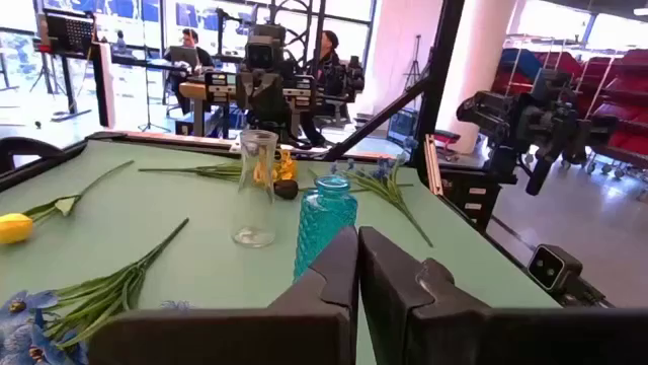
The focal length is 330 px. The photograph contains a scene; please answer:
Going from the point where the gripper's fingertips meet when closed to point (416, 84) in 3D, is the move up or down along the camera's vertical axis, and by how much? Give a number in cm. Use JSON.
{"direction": "up", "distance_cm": 24.2}

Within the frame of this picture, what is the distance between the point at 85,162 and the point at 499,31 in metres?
4.578

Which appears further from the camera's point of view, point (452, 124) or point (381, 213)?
point (452, 124)

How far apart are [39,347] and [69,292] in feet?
0.241

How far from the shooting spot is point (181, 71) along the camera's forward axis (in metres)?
3.293

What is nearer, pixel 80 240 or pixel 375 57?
pixel 80 240

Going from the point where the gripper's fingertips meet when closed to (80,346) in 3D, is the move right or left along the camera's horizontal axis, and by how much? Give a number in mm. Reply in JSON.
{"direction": "left", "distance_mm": 186}

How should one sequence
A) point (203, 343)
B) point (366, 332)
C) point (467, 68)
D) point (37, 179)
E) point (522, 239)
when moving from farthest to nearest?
point (467, 68), point (522, 239), point (37, 179), point (366, 332), point (203, 343)

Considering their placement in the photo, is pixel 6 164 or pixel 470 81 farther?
pixel 470 81

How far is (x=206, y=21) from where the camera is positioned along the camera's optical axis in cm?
349.7

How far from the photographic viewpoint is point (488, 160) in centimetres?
85.3

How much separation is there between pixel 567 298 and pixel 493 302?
0.118 m

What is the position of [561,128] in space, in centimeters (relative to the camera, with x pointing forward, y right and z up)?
(68.2, 49.2, 12.1)

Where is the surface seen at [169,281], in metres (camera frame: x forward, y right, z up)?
(0.337, -0.163, -0.099)

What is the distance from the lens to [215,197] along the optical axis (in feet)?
1.773

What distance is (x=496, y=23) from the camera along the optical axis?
3904mm

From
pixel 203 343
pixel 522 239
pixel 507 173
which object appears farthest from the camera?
pixel 522 239

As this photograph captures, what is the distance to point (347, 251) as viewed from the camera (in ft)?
0.274

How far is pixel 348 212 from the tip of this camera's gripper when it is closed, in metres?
0.183

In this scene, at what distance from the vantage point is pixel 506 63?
13.708 feet

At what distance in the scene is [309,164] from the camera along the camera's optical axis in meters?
0.735

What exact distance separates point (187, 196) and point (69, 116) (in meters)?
3.950

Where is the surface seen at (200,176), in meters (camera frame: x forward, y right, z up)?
(0.611, -0.236, 0.016)

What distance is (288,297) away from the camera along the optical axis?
61 millimetres

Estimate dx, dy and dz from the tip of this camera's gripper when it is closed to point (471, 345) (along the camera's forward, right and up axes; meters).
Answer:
(-0.071, 0.007, 0.000)

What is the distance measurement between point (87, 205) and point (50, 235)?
3.30 inches

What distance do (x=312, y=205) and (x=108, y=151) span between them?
1.858 ft
